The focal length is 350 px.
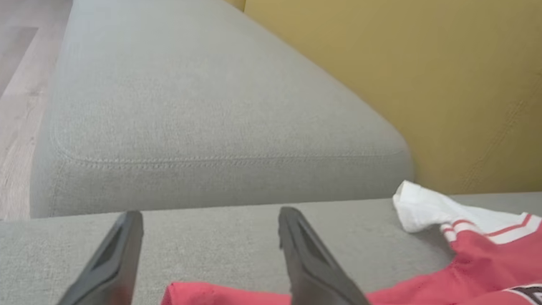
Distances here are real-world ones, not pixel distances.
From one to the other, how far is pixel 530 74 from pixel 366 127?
0.677ft

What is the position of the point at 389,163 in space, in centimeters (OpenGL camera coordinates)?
(17.5, -1.9, -56.1)

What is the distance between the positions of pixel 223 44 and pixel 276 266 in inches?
23.24

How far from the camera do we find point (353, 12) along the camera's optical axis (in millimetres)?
815

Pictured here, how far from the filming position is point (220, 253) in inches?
9.80

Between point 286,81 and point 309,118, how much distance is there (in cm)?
12.2

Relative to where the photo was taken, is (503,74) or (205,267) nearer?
(205,267)

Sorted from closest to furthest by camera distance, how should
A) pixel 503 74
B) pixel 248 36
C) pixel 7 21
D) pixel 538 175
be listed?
pixel 503 74 < pixel 538 175 < pixel 248 36 < pixel 7 21

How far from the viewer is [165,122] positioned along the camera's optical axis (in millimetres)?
440

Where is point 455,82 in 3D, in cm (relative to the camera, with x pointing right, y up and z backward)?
(27.4, 10.3, -59.0)

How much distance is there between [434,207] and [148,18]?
2.424ft

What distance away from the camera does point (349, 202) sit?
37.0cm

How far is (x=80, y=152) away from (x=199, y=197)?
15.1 cm

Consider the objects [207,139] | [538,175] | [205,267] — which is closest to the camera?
[205,267]

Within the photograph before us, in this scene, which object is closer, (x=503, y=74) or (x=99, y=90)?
(x=99, y=90)

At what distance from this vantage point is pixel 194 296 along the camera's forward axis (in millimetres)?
147

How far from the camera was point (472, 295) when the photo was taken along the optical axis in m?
0.250

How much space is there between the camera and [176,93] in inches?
19.67

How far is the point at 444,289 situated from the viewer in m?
0.250

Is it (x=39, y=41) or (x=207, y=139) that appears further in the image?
(x=39, y=41)

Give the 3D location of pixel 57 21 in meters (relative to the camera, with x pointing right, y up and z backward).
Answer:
(-1.236, 0.774, -1.926)

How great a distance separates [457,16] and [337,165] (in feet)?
0.987

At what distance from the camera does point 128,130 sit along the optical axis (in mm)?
414
